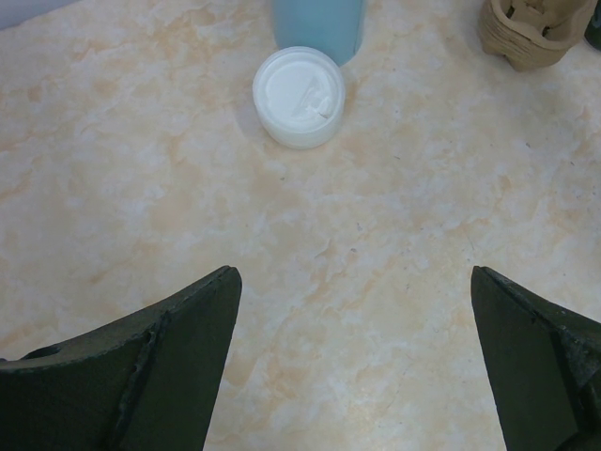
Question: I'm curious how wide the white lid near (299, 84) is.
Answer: Somewhere near 9.1cm.

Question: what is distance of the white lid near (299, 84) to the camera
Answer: The depth is 41.7cm.

